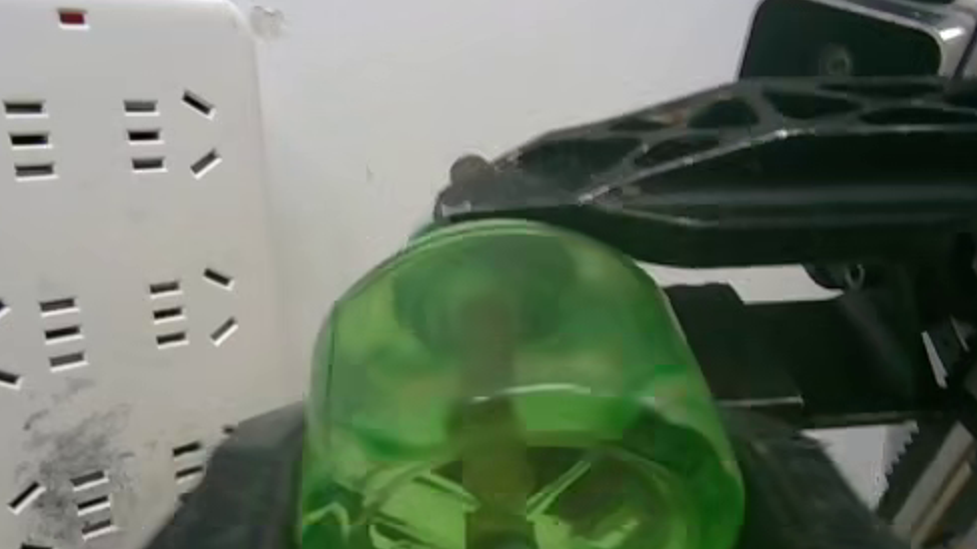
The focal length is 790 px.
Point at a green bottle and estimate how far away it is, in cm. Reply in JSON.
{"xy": [521, 485], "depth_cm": 7.0}
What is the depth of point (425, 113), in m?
0.29
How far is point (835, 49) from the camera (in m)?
0.13
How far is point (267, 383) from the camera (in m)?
0.22
